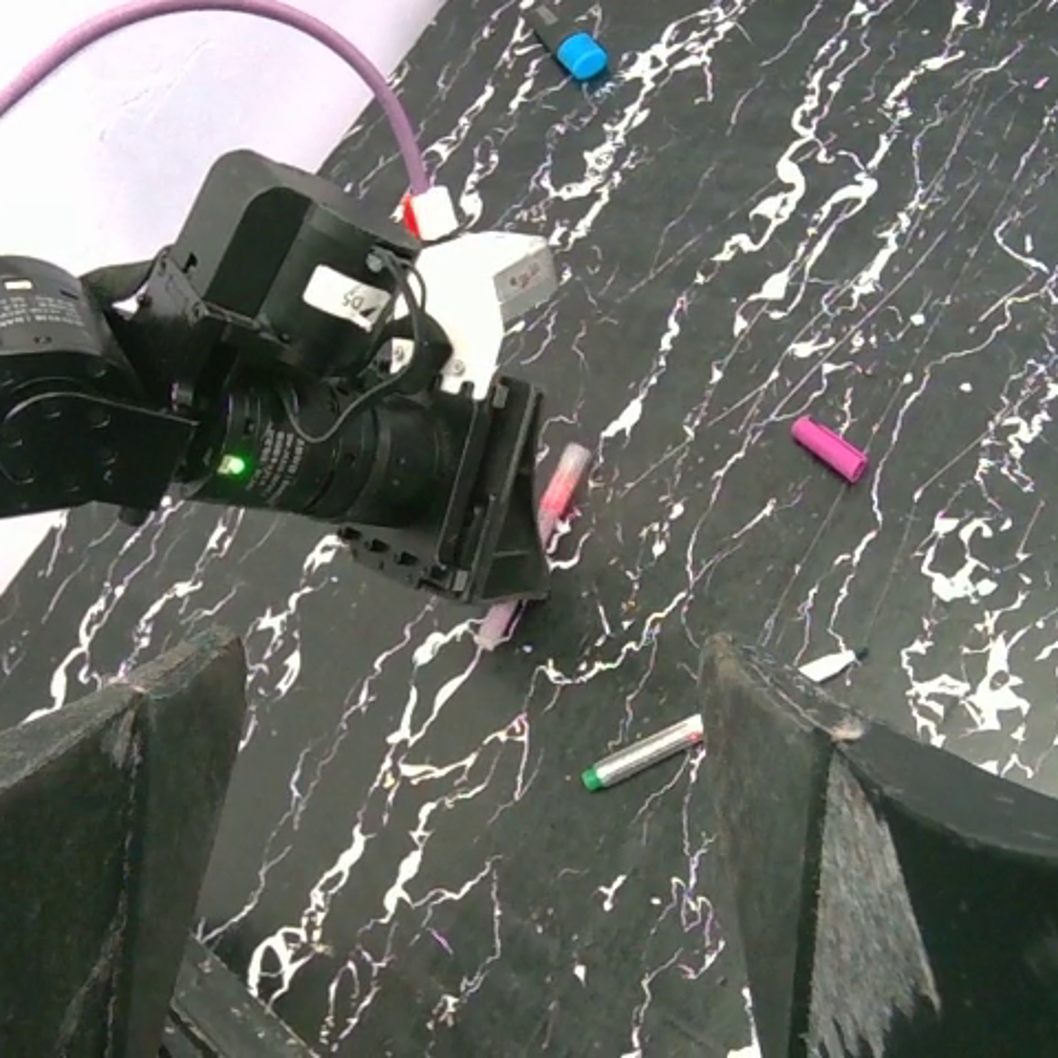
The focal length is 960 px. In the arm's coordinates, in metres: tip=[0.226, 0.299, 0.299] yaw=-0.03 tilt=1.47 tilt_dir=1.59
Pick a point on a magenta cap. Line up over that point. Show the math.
Magenta cap: at (823, 441)
Spot straight below the gripper: (809, 950)
Gap right in the picture ≈ 0.047 m
Gap up in the picture ≈ 0.219 m
Picture right, in the arm's axes = (cos(yaw), sin(yaw)) = (cos(-0.03), sin(-0.03)) = (1.000, -0.030)
Picture up, in the arm's axes = (-sin(yaw), cos(yaw)) = (0.030, 1.000)
Move = gap right · picture right + gap up · picture up = 0.047 · (1.000, -0.030) + 0.219 · (0.030, 1.000) = (0.054, 0.218) m
Target = tip + move = (0.226, 0.299) + (0.054, 0.218) = (0.280, 0.517) m
Length of the move = √(0.054² + 0.218²) = 0.225 m
Lined up already (within 0.02 m)? 0.225 ≥ 0.02, so no
